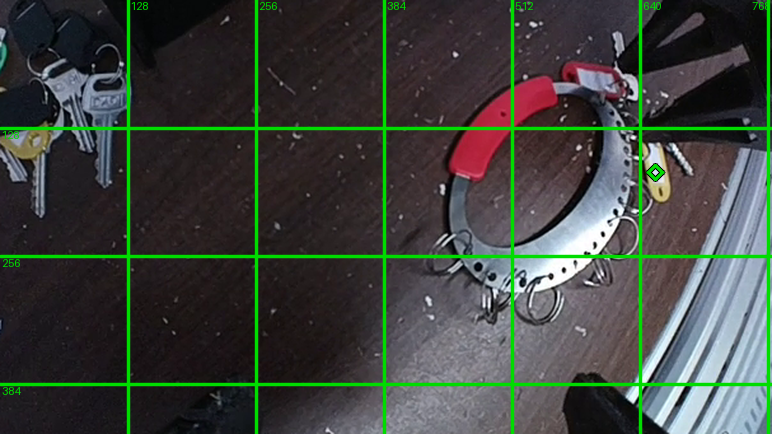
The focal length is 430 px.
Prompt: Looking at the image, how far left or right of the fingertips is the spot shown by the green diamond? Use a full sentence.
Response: The horizontal offset in the image from the tool tip to the spot shown by the green diamond is 14.8 cm right.

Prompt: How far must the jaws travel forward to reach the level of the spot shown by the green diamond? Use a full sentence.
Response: For the fingertips to be even with the spot shown by the green diamond, the arm must advance 15.5 cm.

